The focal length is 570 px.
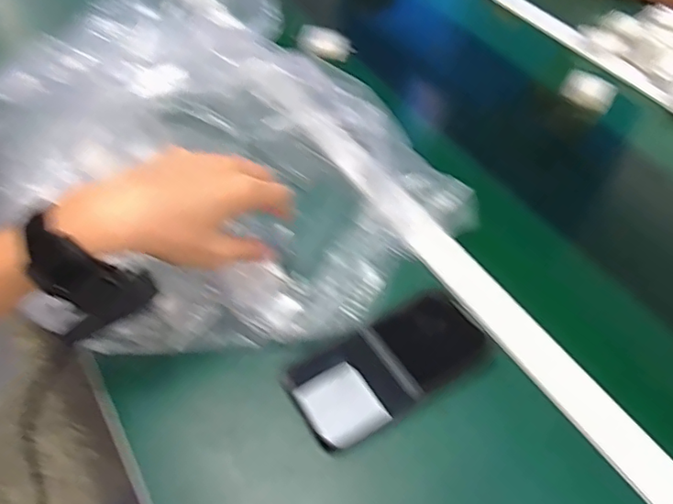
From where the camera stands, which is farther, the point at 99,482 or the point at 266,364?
the point at 99,482

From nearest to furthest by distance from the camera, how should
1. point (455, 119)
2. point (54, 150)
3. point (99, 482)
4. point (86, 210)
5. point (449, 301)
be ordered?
point (86, 210) → point (449, 301) → point (54, 150) → point (99, 482) → point (455, 119)

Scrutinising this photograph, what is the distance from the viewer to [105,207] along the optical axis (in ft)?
1.224

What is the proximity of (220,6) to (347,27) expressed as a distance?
4.508 ft

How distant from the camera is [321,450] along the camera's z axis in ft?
1.383

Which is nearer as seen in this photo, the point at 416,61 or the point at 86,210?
the point at 86,210

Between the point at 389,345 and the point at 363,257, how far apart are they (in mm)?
84

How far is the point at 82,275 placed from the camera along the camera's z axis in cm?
37.3

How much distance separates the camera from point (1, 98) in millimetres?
562

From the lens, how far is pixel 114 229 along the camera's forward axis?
14.45 inches

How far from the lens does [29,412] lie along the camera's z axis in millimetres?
1144

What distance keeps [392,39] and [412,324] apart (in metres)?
1.676

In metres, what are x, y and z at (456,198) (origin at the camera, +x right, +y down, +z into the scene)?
(0.112, -0.050, 0.531)

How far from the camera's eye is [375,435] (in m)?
0.426

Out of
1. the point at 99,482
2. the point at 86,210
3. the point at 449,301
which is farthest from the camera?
the point at 99,482

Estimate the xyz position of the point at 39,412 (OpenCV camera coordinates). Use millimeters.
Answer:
(-600, 326, 1144)

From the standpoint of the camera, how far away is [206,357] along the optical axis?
472 mm

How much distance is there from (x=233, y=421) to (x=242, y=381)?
0.103 feet

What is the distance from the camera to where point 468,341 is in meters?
0.454

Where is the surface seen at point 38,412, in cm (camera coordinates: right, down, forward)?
(-60.2, 32.6, 114.4)

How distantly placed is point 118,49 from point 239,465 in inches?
14.13

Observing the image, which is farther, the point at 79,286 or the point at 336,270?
the point at 336,270

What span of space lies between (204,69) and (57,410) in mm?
909
